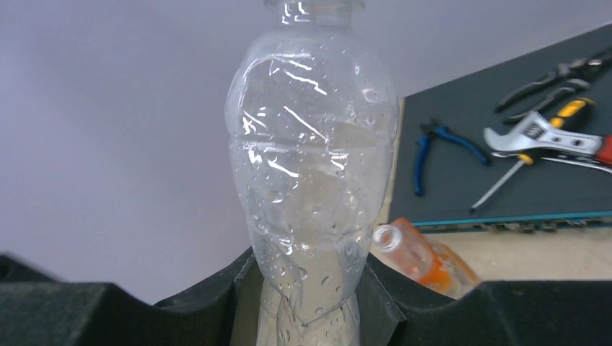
Query: Which one's further back, pixel (56, 103) or pixel (216, 310)? Tell me briefly.
Result: That would be pixel (56, 103).
Query: Between pixel (416, 140) and pixel (574, 108), what's closest to the camera? Tell me briefly.
Result: That would be pixel (574, 108).
Query: Checking: how far is pixel (387, 236) from my camera right now, in mm? Tell me briefly.
Result: I'd say 351 mm.
Query: I'm wondering how far pixel (387, 236) is from pixel (275, 154). Answer in mm. Tell me briefly.
Result: Roughly 273 mm.
Query: Can you tell me which is farther away, pixel (429, 316) or pixel (275, 154)? Tell me briefly.
Result: Looks like pixel (275, 154).
Query: Please estimate how far pixel (574, 108) lies from pixel (416, 140). Answer in mm. Tell me briefly.
Result: Estimated: 232 mm.
